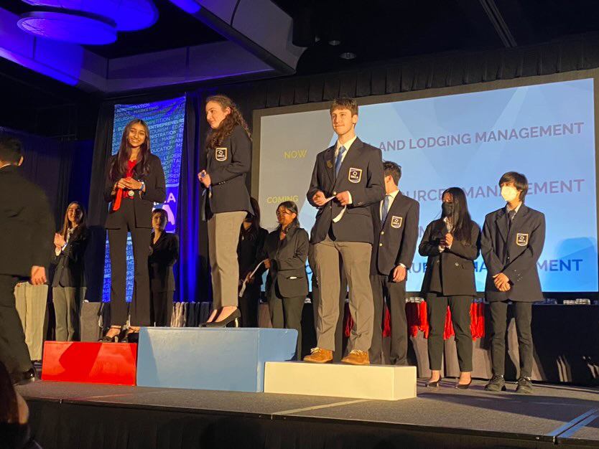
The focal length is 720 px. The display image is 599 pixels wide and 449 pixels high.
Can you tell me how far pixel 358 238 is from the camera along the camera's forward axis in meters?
3.48

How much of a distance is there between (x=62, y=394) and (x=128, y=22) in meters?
4.44

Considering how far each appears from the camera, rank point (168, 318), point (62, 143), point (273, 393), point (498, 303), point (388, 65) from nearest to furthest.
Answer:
point (273, 393) → point (498, 303) → point (168, 318) → point (388, 65) → point (62, 143)

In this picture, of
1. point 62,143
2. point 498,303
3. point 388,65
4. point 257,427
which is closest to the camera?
point 257,427

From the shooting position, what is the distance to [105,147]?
897cm

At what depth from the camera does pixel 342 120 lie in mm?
3578

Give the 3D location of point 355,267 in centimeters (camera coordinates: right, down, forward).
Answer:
(27, 21, 350)

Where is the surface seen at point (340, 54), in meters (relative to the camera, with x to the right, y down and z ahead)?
(0.44, -1.80, 7.64)

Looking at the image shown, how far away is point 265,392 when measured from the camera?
11.7 ft

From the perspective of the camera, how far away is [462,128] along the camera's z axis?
6.76 m

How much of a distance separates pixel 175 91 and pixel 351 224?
5.63 metres

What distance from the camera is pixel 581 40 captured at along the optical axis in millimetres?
6438

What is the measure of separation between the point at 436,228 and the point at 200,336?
1.84 meters

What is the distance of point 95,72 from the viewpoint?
344 inches

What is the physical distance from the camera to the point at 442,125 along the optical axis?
22.6 feet

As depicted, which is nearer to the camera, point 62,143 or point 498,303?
point 498,303

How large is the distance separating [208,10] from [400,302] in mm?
3263

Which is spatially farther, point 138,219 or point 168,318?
point 168,318

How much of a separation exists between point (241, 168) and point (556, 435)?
7.15ft

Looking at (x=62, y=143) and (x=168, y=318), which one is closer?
(x=168, y=318)

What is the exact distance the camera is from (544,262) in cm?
614

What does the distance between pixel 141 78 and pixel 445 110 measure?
3.82 m

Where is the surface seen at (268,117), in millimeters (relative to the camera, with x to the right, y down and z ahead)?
(-346, -1181, 7980)
